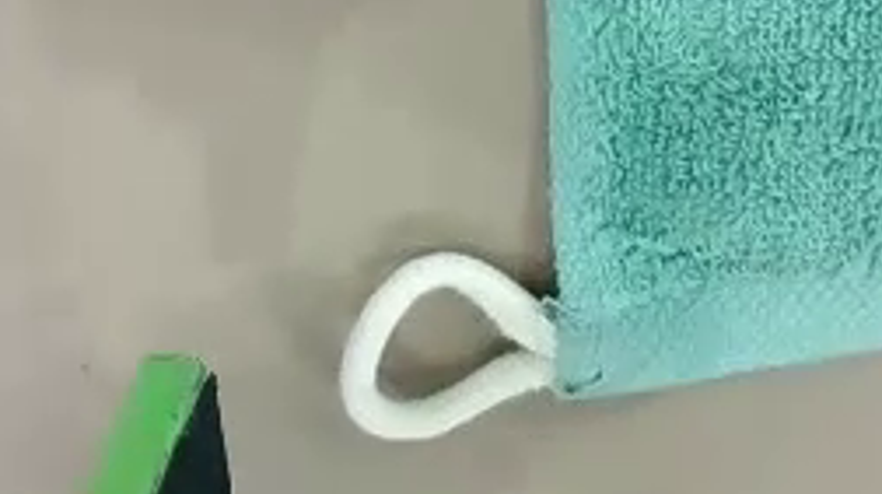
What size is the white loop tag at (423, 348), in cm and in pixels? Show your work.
Physical size: about 2.9 cm
Opposite edges: (340, 385), (532, 301)
Size in pixels = sqrt((532 - 340)^2 + (385 - 301)^2) = 210 px
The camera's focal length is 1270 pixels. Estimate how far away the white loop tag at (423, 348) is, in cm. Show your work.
Depth = focal length * physical size / size in pixels = 1270 * 2.9 / 210 = 17.5 cm
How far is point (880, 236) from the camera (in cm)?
17.5
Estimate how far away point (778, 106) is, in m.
0.16
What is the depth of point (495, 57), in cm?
15.7
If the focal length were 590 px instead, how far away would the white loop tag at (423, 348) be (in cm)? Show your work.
Depth = focal length * physical size / size in pixels = 590 * 2.9 / 210 = 8.1 cm
